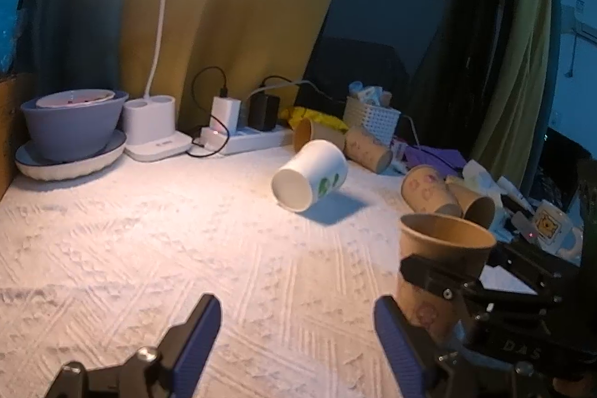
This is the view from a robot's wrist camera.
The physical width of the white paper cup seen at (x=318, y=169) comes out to 6 centimetres.
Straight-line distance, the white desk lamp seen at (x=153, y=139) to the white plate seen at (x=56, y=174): 17 centimetres.
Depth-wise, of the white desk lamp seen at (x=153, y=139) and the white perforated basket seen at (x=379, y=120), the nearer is the white desk lamp.
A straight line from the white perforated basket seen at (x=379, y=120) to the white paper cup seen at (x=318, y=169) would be 35 centimetres long.
